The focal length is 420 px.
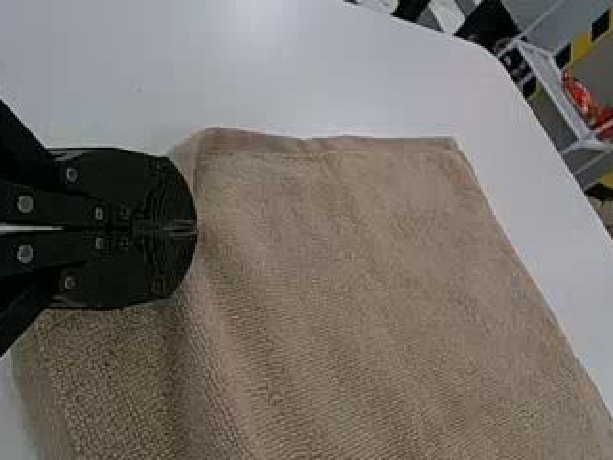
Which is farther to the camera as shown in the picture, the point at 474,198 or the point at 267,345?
the point at 474,198

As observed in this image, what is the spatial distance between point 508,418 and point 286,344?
0.145 meters

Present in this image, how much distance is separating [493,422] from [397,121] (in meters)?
0.234

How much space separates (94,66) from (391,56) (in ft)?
0.877

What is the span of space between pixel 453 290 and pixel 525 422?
0.087 meters

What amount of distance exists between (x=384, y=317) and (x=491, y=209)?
165 millimetres

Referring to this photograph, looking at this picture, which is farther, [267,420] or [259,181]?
[259,181]

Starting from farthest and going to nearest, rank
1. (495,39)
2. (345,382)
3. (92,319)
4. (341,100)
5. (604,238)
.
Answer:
(495,39) → (604,238) → (341,100) → (345,382) → (92,319)

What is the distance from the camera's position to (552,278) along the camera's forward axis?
1.107 ft

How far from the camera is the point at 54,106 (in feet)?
0.702

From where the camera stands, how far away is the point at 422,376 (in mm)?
219

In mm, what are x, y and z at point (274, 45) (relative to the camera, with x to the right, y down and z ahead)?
(-24, -143, 322)

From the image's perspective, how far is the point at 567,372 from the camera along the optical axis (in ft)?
0.902

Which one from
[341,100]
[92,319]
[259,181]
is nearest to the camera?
[92,319]

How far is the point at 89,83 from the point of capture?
230mm

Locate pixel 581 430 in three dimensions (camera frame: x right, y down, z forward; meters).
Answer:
(0.176, 0.129, 0.252)

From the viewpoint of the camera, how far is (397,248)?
0.260m

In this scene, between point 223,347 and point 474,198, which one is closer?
point 223,347

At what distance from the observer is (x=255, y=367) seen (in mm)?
180

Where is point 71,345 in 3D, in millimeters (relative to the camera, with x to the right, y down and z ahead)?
(-85, 42, 156)

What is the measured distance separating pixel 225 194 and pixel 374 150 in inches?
5.01

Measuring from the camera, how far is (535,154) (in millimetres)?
436

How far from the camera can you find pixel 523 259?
0.332 metres
